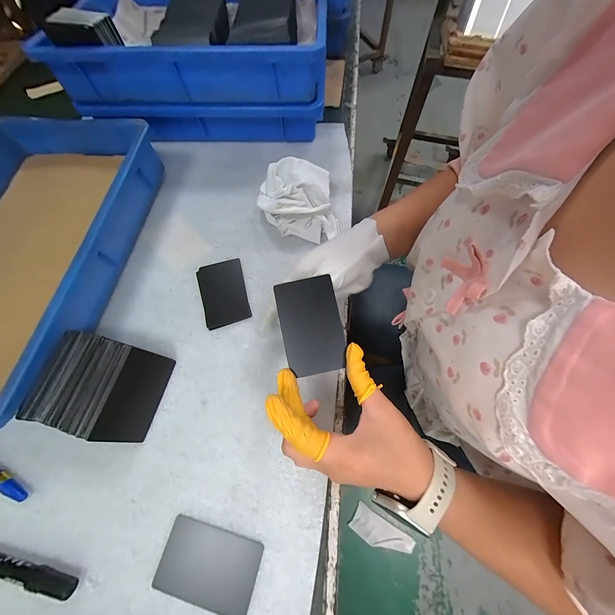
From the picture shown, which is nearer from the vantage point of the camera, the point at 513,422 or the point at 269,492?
the point at 513,422

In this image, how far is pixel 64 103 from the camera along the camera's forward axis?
0.50 metres

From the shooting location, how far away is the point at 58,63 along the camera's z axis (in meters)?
0.33

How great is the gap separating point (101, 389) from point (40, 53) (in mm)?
399

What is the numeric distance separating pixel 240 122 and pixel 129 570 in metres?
0.53

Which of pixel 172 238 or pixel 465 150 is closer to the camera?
pixel 465 150

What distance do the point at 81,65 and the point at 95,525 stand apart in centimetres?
50.7

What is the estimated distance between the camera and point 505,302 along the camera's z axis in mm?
169

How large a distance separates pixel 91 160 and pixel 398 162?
0.77 metres

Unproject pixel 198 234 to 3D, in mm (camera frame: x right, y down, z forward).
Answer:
(-148, -99, 360)

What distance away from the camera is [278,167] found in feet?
1.14

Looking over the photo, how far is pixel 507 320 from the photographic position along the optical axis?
0.530 feet

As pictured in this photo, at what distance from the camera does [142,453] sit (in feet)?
0.87

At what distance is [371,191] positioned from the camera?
1.40 m

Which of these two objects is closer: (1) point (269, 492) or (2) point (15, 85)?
(1) point (269, 492)

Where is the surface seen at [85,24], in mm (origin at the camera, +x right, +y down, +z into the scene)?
(-254, -324, 305)

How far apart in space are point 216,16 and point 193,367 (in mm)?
505

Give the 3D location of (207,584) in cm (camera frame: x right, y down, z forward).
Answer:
(-8.5, 23.7, 22.7)

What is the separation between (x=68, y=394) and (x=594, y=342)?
37.4 cm

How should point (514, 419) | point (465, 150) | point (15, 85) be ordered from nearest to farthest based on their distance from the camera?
point (514, 419)
point (465, 150)
point (15, 85)

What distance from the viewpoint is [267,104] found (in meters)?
0.36

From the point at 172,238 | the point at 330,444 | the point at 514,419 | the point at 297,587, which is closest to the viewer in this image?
the point at 514,419

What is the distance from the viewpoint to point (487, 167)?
0.657ft
